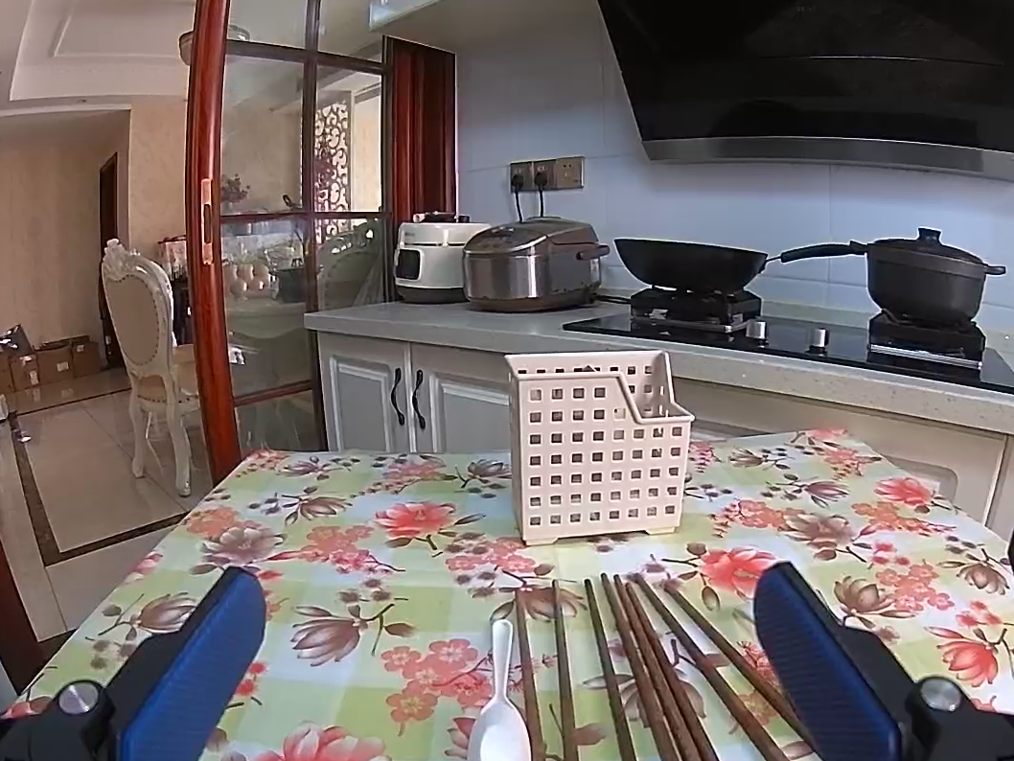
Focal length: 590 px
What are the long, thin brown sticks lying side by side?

They are wooden-looking chopsticks.

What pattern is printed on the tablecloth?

Flowers over a green and white check

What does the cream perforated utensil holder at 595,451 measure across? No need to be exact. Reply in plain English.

Around 15 cm, I'd say.

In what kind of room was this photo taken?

A kitchen

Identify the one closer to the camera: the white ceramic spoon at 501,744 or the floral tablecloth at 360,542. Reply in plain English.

Looks like the white ceramic spoon.

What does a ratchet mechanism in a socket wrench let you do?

It lets you keep turning a fastener in one direction without removing and repositioning the wrench.

